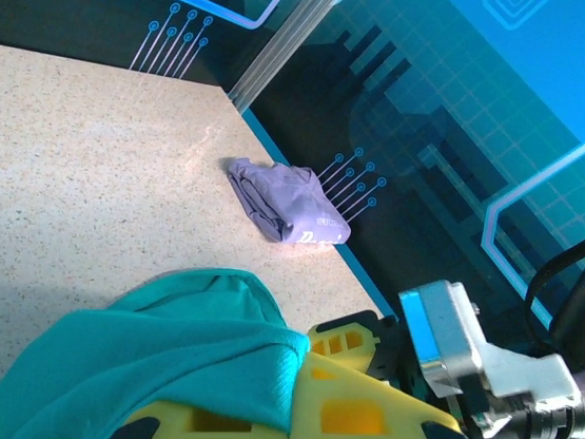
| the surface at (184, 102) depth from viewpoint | 72.4 cm |
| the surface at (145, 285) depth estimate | 43.5 cm |
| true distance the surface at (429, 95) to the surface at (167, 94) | 45.4 cm |
